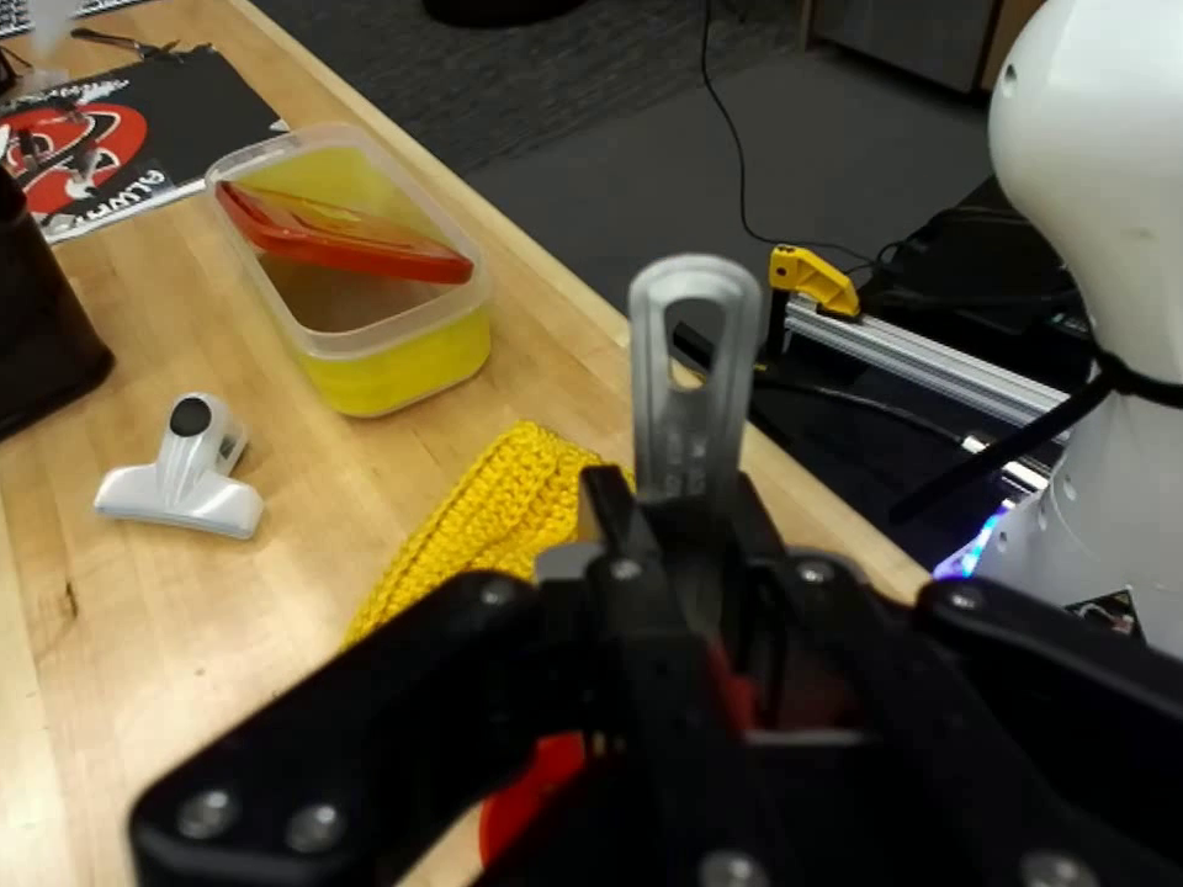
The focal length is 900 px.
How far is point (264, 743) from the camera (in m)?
0.092
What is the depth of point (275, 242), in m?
0.439
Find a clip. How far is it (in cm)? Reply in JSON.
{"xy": [189, 473], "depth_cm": 45.4}
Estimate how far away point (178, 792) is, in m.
0.085
